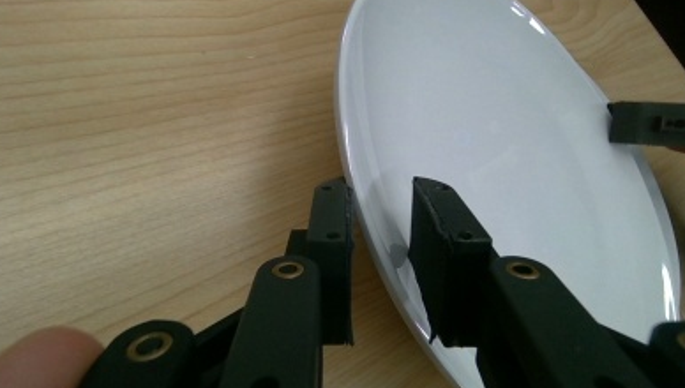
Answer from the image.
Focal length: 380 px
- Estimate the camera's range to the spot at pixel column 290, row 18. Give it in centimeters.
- 18.2 centimeters
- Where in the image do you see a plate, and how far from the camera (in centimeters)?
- column 504, row 154, 19.0 centimeters
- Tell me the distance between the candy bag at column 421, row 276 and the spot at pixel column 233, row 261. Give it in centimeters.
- not in frame
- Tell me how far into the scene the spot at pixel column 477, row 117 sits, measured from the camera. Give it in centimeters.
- 18.9 centimeters
